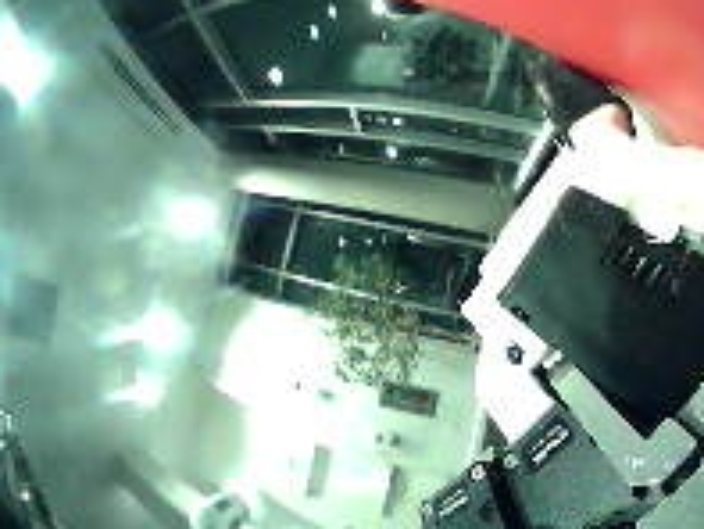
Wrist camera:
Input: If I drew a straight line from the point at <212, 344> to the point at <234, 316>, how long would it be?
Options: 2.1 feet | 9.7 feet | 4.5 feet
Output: 2.1 feet
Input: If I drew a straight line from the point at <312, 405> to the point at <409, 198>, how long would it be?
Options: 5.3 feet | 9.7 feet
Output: 9.7 feet
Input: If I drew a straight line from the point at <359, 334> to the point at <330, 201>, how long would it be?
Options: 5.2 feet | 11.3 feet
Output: 5.2 feet
